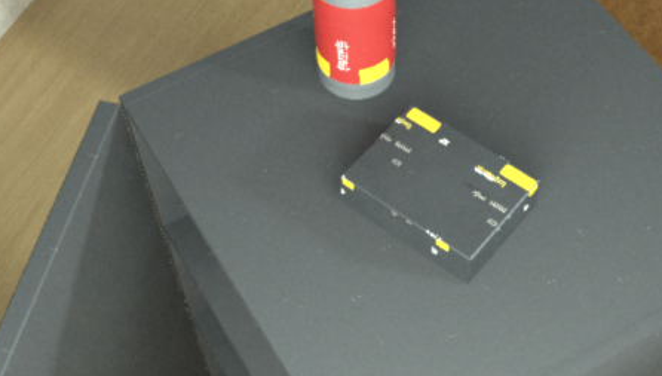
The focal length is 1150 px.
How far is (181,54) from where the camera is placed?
97.99 inches

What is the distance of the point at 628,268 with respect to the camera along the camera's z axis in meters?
0.651

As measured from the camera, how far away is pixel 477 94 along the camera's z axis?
0.729 m

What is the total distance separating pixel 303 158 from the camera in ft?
2.319

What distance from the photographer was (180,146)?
716mm

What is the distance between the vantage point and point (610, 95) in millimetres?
723

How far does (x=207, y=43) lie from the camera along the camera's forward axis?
8.211 ft
